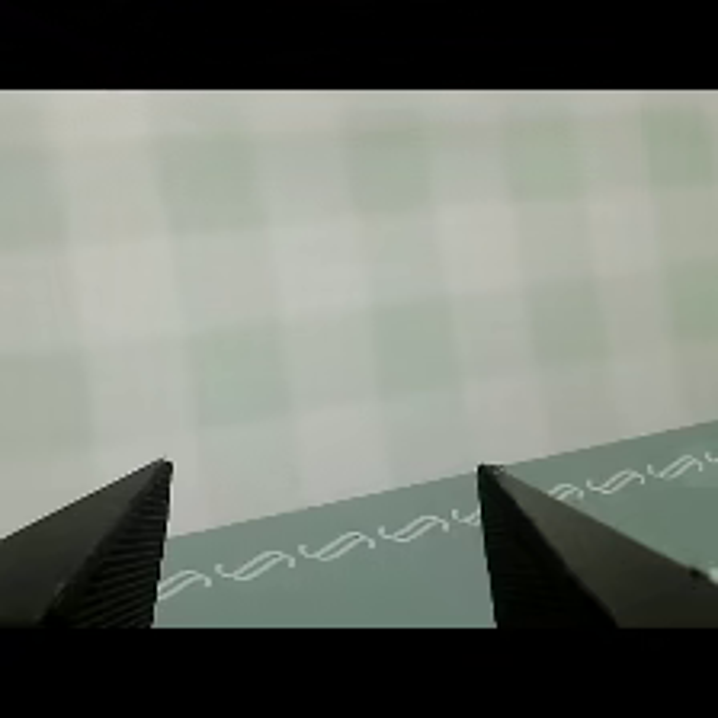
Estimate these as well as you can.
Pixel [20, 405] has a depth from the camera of 29 cm.
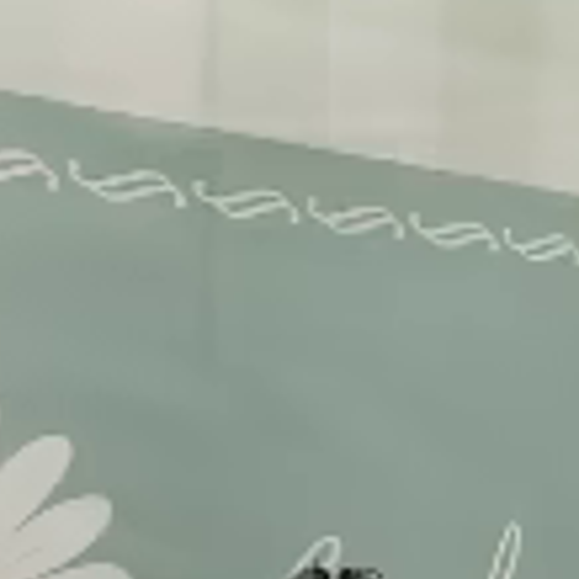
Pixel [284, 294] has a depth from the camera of 36 cm.
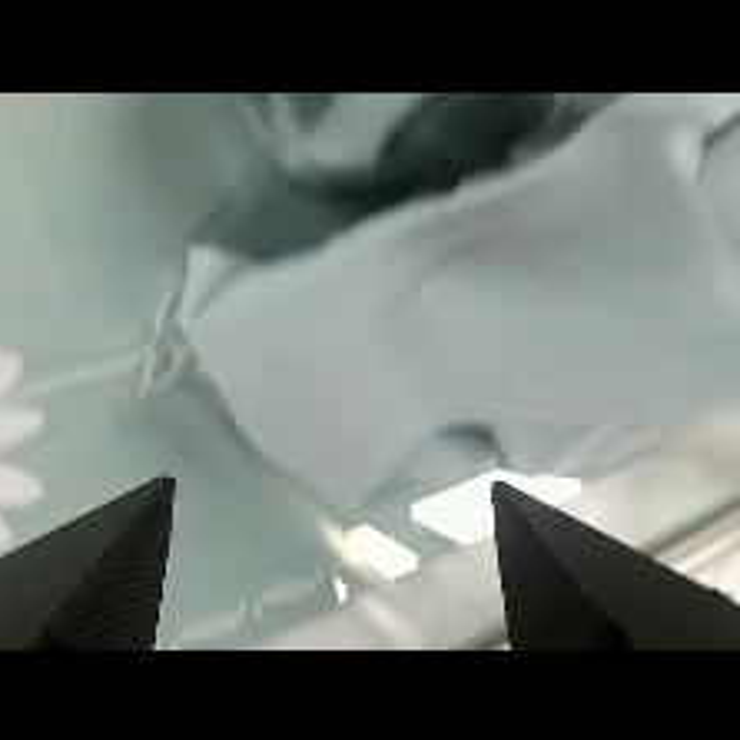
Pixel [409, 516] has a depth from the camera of 34 cm.
